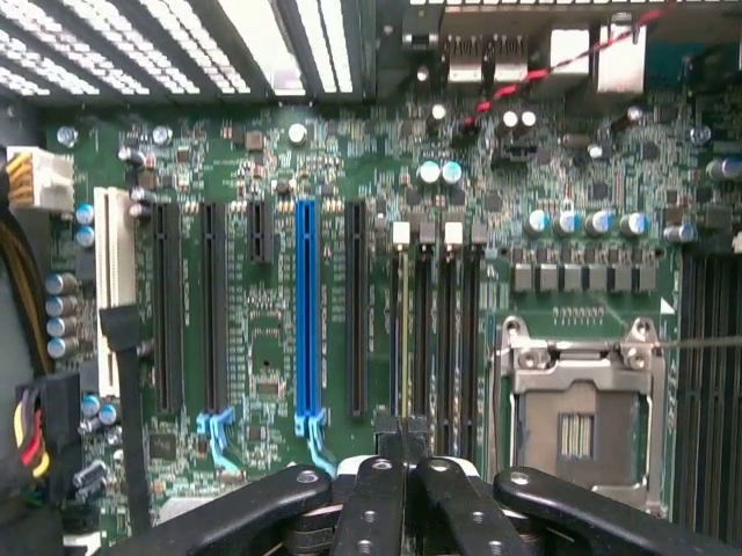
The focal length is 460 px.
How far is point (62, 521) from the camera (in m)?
0.20
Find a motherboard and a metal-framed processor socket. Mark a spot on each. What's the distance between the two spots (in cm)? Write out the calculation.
Motherboard: at (279, 349), depth ≈ 20.1 cm
Metal-framed processor socket: at (580, 418), depth ≈ 19.7 cm
Offset in the image plane ≈ 13.4 cm
Depth offset = 20.1 - 19.7 = 0.4 cm
Total distance = √(offset in the image plane² + depth offset²) = √(13.4² + 0.4²) = 13.4 cm
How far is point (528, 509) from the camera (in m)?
0.09
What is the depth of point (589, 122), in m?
0.19
